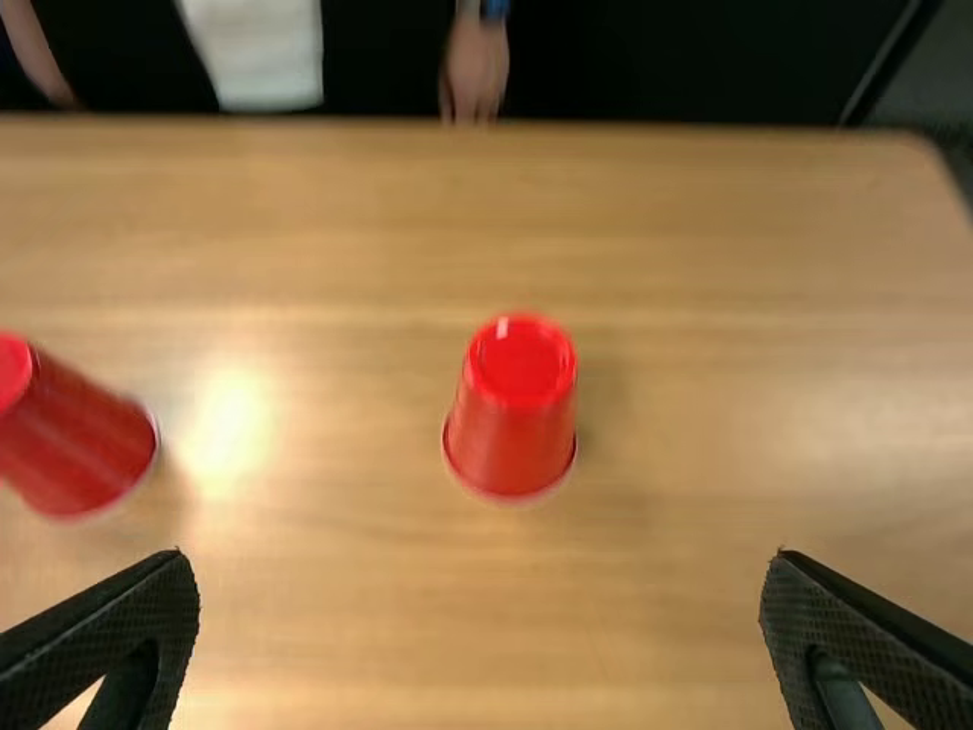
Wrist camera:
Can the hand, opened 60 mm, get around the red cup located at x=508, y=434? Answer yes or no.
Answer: no
